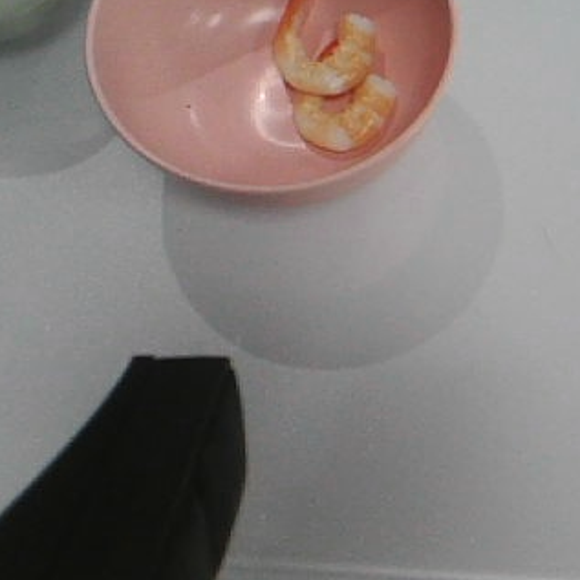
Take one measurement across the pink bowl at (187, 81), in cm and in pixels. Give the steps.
True size ~ 13.2 cm
Opposite edges: (89, 13), (450, 65)
Size in the image = sqrt((450 - 89)**2 + (65 - 13)**2) = 365 px
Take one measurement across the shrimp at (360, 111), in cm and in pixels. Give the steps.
True size ~ 4.0 cm
Opposite edges: (298, 129), (394, 102)
Size in the image = sqrt((394 - 298)**2 + (129 - 102)**2) = 100 px
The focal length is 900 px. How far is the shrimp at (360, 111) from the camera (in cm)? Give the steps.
Depth = focal length * true size / size in the image = 900 * 4.0 / 100 = 36.0 cm
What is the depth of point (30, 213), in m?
0.362
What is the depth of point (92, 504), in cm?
8.6
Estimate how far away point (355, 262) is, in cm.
35.5
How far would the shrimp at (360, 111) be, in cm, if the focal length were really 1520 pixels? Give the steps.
Depth = focal length * true size / size in the image = 1520 * 4.0 / 100 = 60.8 cm
